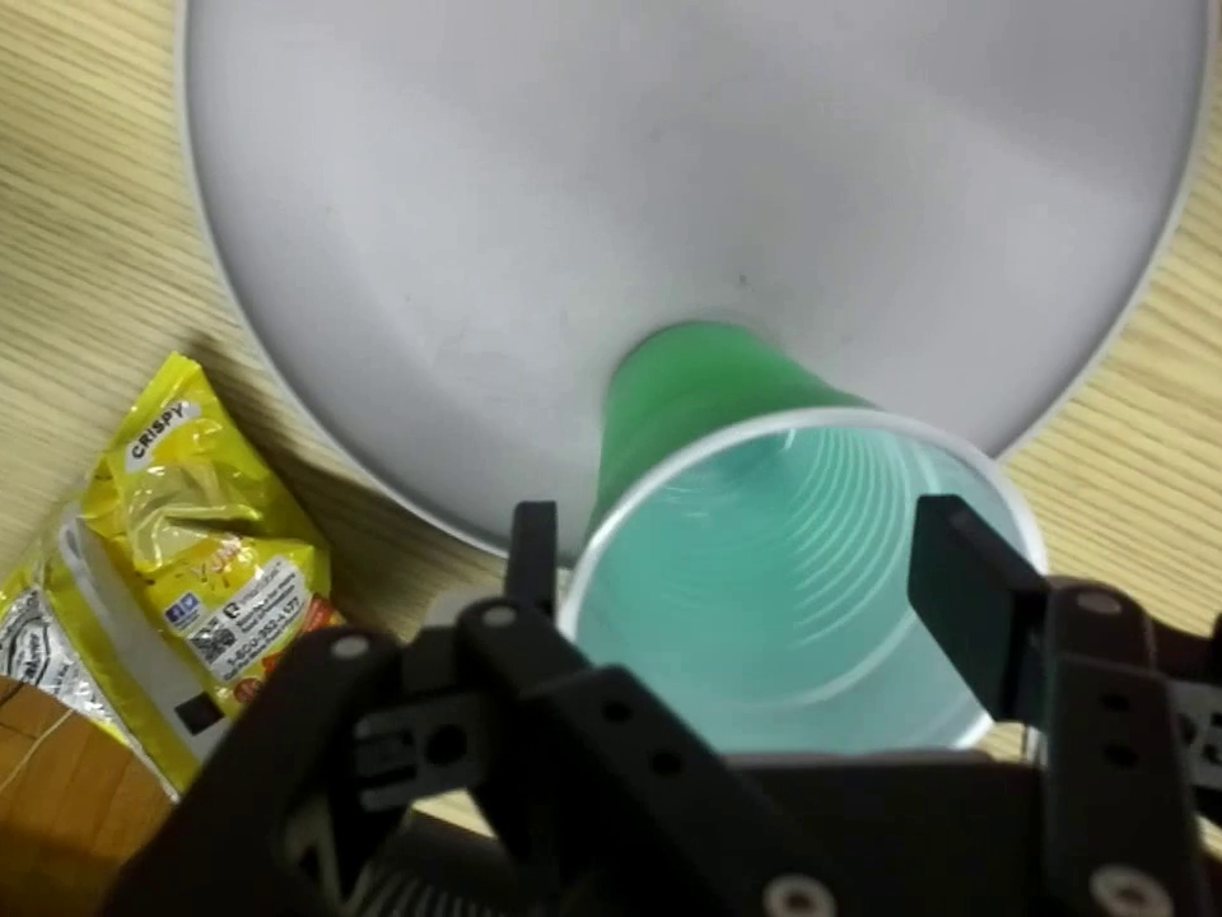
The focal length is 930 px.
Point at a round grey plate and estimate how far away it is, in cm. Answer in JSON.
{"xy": [516, 180], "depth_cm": 25.5}
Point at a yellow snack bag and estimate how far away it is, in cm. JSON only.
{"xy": [159, 596], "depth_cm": 25.9}
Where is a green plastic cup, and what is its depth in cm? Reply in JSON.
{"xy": [737, 594], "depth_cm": 23.8}
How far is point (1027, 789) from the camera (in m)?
0.09
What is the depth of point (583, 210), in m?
0.26
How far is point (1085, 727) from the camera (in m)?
0.09
